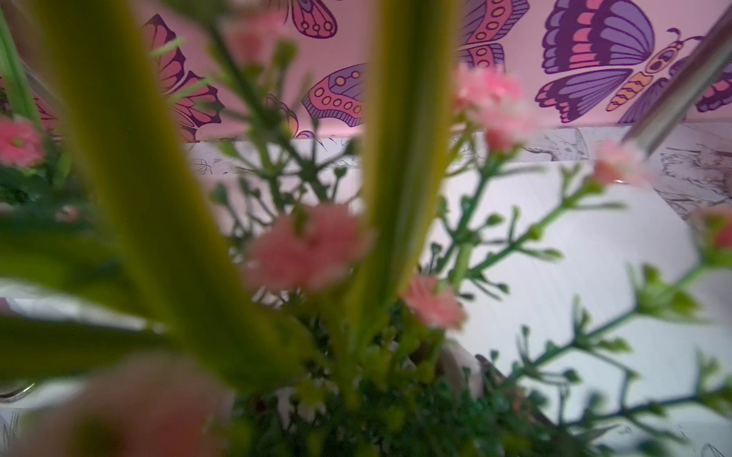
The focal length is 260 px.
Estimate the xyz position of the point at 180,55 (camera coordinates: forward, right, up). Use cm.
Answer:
(36.5, -24.7, 22.4)

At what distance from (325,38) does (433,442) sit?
1.339ft

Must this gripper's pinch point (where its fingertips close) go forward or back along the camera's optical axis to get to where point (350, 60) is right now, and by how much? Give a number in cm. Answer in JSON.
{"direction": "forward", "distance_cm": 27.3}

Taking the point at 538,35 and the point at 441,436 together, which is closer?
the point at 441,436

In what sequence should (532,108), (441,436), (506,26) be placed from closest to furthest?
(441,436) → (506,26) → (532,108)

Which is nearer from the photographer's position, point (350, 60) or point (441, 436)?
point (441, 436)

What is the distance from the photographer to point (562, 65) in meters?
0.365

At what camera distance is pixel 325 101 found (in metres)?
0.409

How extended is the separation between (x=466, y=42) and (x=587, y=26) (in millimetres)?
152

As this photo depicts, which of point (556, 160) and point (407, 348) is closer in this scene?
point (407, 348)

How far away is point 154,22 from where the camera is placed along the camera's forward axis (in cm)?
33.8

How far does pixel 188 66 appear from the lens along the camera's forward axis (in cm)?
37.5

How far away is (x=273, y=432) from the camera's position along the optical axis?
0.072m

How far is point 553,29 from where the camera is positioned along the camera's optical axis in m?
0.336

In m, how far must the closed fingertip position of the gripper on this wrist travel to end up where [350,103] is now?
0.390

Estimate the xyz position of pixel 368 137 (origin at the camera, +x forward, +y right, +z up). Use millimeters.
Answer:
(74, 4, 23)

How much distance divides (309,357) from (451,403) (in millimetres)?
43

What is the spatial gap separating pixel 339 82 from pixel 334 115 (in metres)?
0.051

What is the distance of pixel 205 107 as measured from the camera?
41.7 centimetres

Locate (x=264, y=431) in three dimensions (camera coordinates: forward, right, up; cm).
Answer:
(7.4, -2.6, -5.7)

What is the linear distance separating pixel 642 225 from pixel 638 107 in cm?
25.2

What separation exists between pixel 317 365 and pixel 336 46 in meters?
0.387

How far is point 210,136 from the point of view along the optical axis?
449 millimetres

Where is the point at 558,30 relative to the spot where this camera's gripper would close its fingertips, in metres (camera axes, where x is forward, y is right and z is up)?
(0.241, 0.268, 0.288)

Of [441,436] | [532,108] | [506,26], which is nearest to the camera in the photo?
[441,436]

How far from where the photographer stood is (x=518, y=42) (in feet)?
1.141
